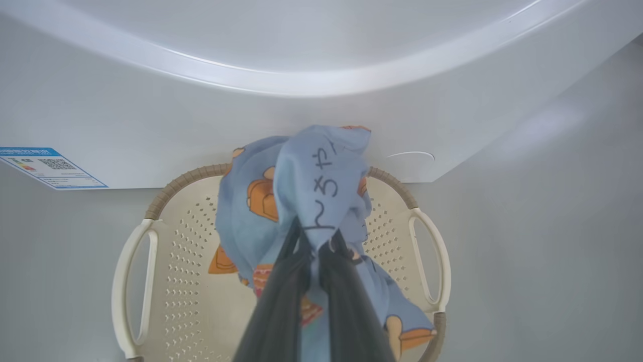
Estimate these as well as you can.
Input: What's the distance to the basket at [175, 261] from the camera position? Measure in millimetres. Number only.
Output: 283
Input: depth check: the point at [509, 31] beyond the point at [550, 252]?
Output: No
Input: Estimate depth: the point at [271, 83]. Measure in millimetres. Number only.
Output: 215
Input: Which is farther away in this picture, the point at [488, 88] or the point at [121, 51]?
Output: point at [488, 88]
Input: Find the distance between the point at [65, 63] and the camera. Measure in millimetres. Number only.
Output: 156
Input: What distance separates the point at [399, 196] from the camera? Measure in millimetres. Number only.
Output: 305
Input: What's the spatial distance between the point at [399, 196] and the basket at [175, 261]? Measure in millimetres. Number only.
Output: 280
